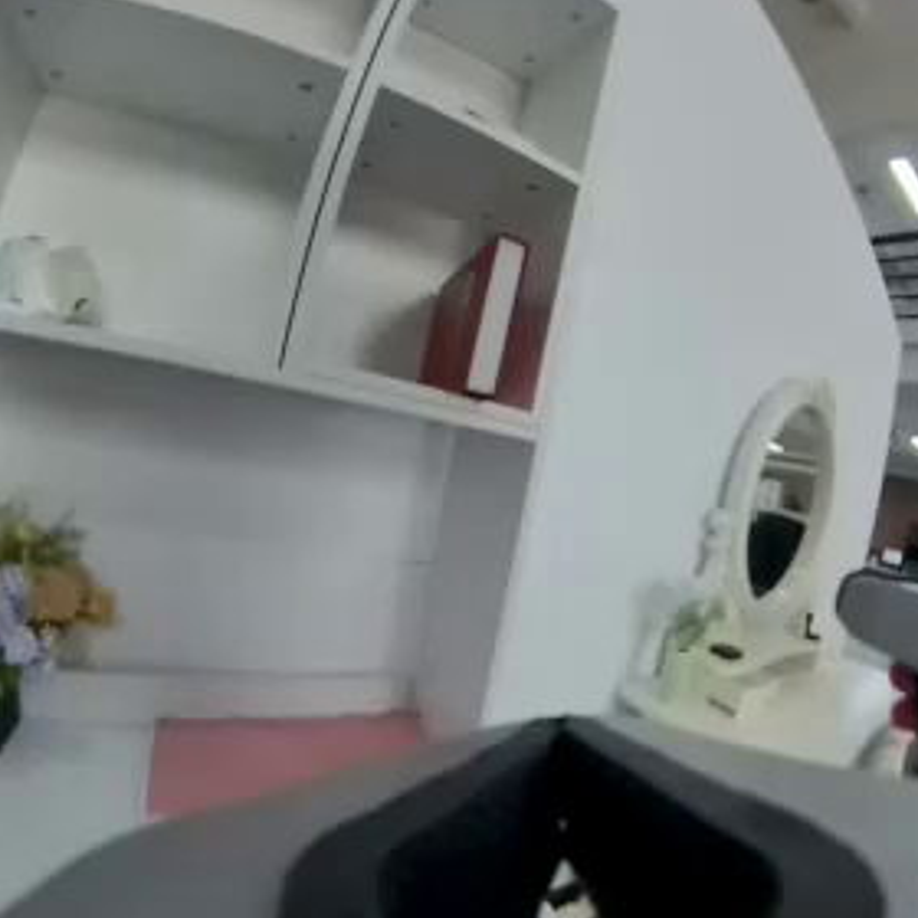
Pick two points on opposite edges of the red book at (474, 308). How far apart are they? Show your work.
Actual span ≈ 16.8 cm
Endpoints: (455, 392), (490, 239)
Span in pixels = √((490 - 455)² + (392 - 239)²) = 157 px
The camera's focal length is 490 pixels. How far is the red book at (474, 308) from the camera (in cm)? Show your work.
Depth = focal length × actual span / span in pixels = 490 × 16.8 / 157 = 52.4 cm
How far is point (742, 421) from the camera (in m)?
1.158
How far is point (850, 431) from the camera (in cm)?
153.7
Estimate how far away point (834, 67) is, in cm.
267.3
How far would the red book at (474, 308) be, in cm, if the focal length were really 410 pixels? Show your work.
Depth = focal length × actual span / span in pixels = 410 × 16.8 / 157 = 43.9 cm
